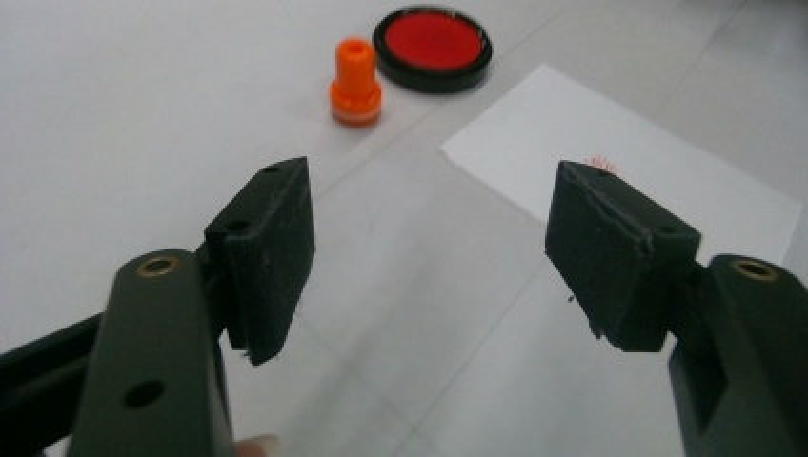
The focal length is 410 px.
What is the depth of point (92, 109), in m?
0.195
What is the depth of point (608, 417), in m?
0.136
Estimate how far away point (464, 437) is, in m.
0.129
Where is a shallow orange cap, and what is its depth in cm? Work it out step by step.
Location: (355, 86)
Edges: (355, 39), (355, 124)
Span in pixels = 124 - 39 = 85 px
Real span ≈ 3.8 cm
Distance = focal length × real span / span in pixels = 410 × 3.8 / 85 = 18.3 cm
